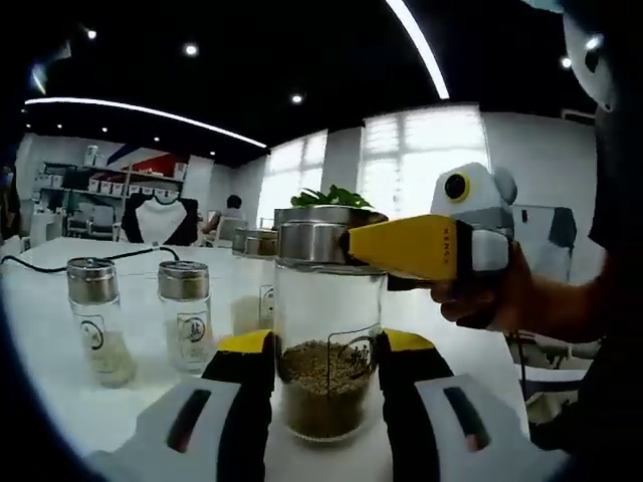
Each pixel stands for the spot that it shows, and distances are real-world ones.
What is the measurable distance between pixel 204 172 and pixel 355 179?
12.236 ft

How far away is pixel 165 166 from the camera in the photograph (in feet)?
11.408

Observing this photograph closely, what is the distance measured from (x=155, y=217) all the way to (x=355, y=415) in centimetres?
120.1

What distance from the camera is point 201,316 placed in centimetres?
13.2

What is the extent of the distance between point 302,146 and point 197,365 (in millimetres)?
3820

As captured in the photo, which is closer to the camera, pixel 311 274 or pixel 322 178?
pixel 311 274

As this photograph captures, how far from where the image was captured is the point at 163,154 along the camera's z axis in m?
3.399

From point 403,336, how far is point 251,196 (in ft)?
15.400

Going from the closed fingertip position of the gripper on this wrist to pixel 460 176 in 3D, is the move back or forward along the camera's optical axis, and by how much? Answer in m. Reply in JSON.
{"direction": "forward", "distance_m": 0.026}

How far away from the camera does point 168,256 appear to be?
1.859 ft

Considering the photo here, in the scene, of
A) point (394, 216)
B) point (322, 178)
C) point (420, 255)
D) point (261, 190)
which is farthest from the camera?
point (261, 190)

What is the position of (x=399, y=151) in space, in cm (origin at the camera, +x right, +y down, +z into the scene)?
(87.7, -110.2, 234.8)

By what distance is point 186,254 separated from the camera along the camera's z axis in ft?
2.221

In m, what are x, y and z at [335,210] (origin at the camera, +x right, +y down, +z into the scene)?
(0.003, -0.011, 0.079)

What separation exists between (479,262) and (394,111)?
2.999 meters

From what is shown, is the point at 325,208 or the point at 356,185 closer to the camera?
the point at 325,208

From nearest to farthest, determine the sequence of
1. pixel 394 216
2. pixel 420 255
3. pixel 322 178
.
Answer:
pixel 420 255 < pixel 394 216 < pixel 322 178

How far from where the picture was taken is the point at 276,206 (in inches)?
148.61

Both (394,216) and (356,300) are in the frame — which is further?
(394,216)

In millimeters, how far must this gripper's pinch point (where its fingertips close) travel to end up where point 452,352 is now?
193

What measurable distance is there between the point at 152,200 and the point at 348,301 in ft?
4.091

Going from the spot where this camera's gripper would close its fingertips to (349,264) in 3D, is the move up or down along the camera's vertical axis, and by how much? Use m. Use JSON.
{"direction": "up", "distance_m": 0.041}

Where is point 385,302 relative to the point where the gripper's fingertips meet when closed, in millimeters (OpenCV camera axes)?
(125, 83, 306)

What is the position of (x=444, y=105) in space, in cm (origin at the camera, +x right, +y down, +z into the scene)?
(144.7, -167.4, 194.7)

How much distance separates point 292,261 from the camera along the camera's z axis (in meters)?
0.084

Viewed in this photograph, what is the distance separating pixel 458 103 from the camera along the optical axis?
1831mm

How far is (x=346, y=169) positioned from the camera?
9.259ft
